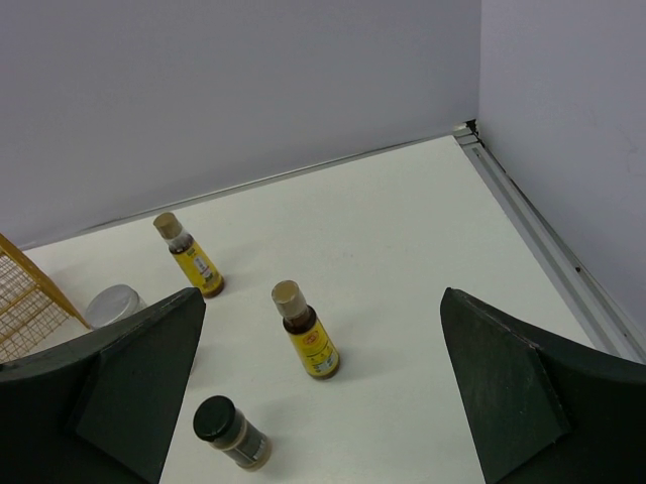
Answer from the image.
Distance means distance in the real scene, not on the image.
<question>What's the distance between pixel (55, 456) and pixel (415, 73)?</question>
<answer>29.1 inches.</answer>
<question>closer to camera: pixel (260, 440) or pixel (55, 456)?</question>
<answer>Pixel (55, 456).</answer>
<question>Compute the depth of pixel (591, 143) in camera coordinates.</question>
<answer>17.8 inches.</answer>
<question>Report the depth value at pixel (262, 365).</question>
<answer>19.7 inches.</answer>
